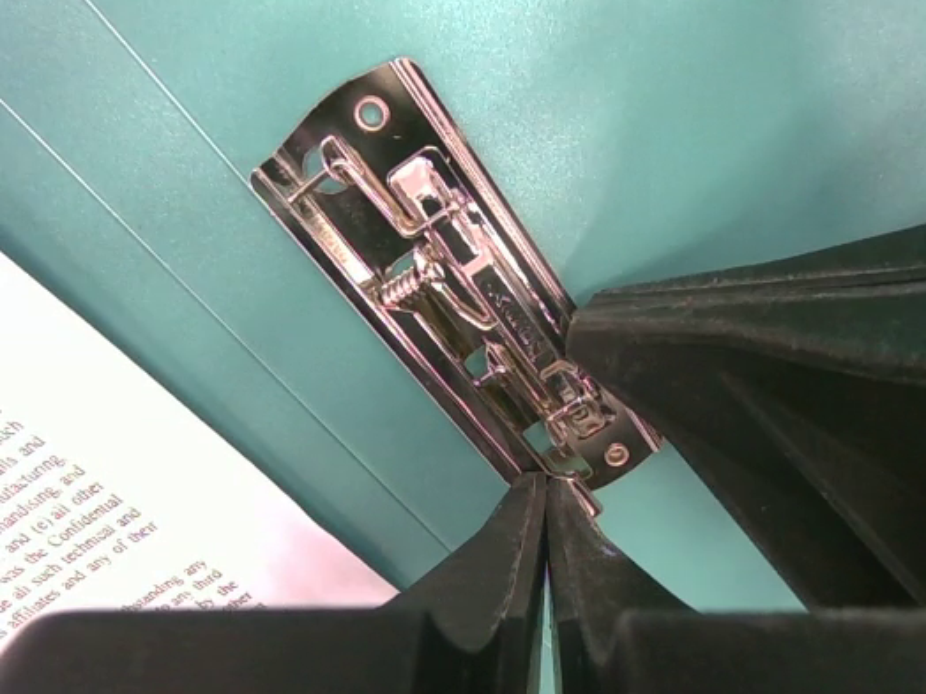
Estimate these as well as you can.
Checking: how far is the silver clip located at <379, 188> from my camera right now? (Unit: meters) It's about 0.125 m away.
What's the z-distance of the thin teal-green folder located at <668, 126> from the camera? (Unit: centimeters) It's roughly 13.3 cm from the lens.
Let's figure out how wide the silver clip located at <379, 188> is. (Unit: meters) 0.035 m wide.
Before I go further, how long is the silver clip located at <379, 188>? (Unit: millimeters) Best guess, 92 mm.
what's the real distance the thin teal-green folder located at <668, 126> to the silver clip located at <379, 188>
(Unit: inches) They're about 2.2 in apart.
